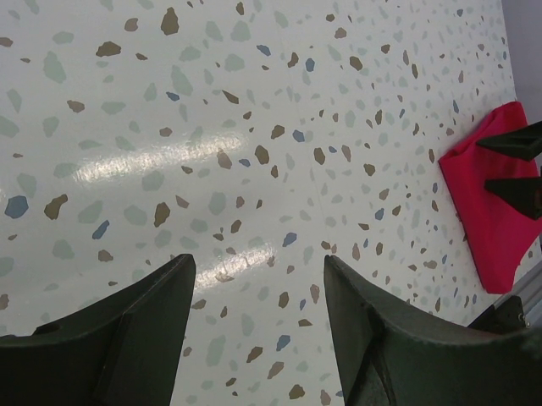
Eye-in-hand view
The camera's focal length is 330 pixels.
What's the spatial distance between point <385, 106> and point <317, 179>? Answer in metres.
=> Approximately 0.148m
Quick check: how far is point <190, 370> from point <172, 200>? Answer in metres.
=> Approximately 0.146m
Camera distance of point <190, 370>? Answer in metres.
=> Approximately 0.279m
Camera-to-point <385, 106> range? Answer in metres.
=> Approximately 0.416m
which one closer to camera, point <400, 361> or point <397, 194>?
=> Point <400, 361>
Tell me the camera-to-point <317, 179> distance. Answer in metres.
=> Approximately 0.356m
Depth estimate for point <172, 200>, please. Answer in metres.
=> Approximately 0.276m
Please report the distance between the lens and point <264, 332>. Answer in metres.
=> Approximately 0.318m
